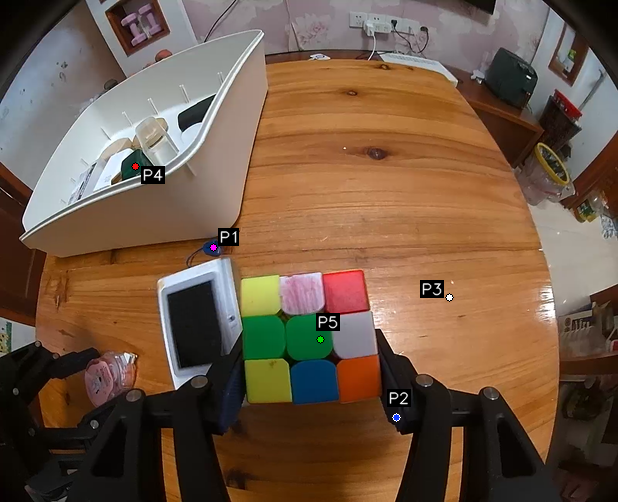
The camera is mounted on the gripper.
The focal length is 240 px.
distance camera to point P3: 14.3 cm.
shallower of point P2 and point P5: Point P2.
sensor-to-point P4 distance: 15.7 cm.
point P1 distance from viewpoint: 15.7 cm.
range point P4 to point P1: 12.1 cm.
